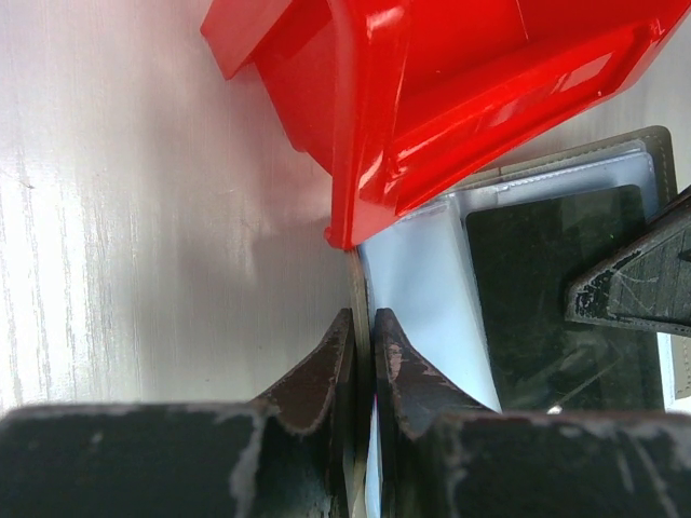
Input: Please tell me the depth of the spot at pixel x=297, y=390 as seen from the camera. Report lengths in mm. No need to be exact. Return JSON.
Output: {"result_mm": 84}
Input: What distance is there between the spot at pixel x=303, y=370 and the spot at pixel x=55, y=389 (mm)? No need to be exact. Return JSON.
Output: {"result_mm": 71}
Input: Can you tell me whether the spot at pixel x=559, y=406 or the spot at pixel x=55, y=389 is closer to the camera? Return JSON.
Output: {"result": "spot at pixel x=55, y=389"}
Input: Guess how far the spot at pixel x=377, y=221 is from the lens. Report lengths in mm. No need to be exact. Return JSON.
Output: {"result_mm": 113}
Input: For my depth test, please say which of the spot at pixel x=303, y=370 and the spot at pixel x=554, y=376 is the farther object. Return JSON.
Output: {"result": "spot at pixel x=554, y=376"}
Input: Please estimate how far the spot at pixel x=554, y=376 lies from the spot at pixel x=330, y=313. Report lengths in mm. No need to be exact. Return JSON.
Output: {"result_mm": 81}
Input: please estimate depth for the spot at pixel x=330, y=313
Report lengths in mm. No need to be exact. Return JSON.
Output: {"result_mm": 149}
